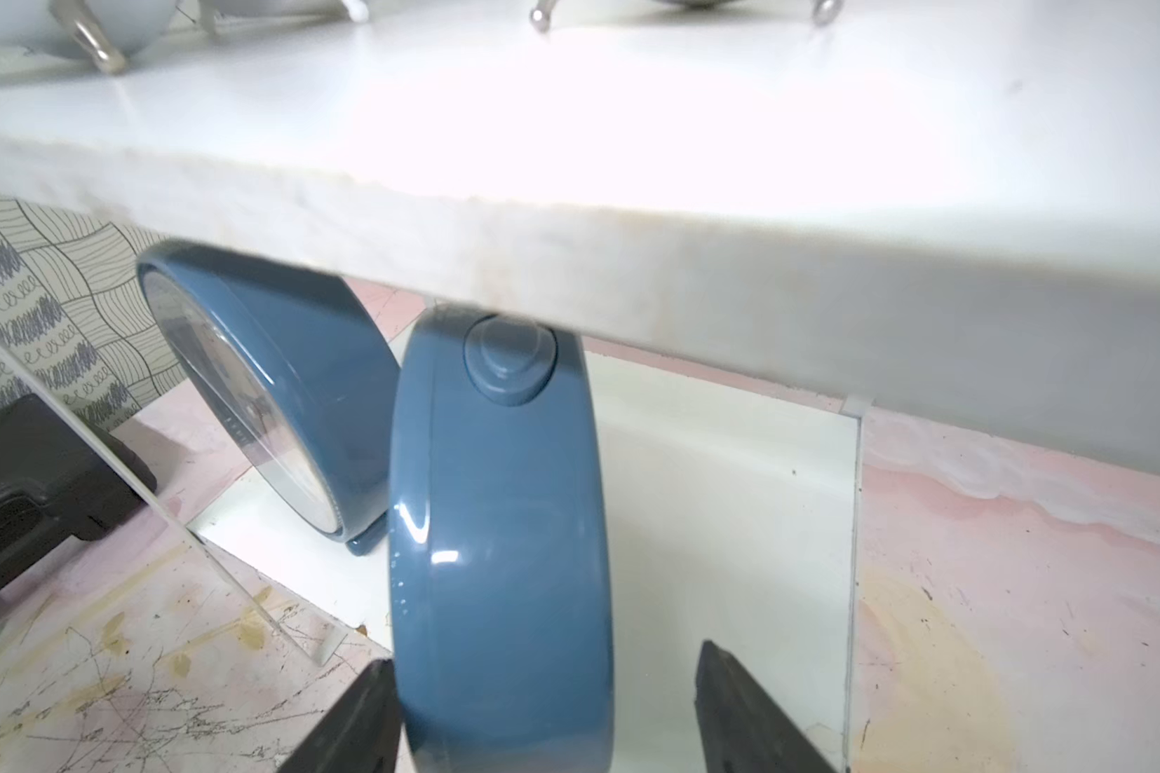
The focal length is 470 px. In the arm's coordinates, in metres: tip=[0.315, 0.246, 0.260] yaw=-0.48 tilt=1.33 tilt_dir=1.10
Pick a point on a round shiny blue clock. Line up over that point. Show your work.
Round shiny blue clock: pixel (506, 553)
Going straight down, the gripper lands at: (547, 680)
Error right in the picture ≈ -0.005 m
Error up in the picture ≈ 0.005 m
Picture right, in the arm's axes = (cos(yaw), sin(yaw)) = (cos(-0.48), sin(-0.48)) = (0.887, -0.462)
Picture up, in the arm's axes = (-sin(yaw), cos(yaw)) = (0.462, 0.887)
Move = error right × picture right + error up × picture up = -0.005 × (0.887, -0.462) + 0.005 × (0.462, 0.887) = (-0.002, 0.007) m
New position = tip + move = (0.315, 0.246) + (-0.002, 0.007) = (0.313, 0.253) m
Distance to move = √((-0.002)² + 0.007²) = 0.007 m
Already lined up (within 0.02 m)? 0.007 < 0.02, so yes
